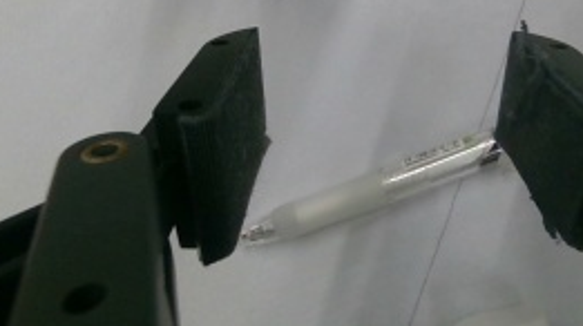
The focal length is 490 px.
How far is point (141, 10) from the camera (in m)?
0.195
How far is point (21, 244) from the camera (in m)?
0.070
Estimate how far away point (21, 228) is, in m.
0.070
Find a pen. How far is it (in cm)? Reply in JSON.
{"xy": [450, 161], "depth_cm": 15.8}
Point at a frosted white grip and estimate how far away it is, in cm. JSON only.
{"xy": [356, 197], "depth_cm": 16.1}
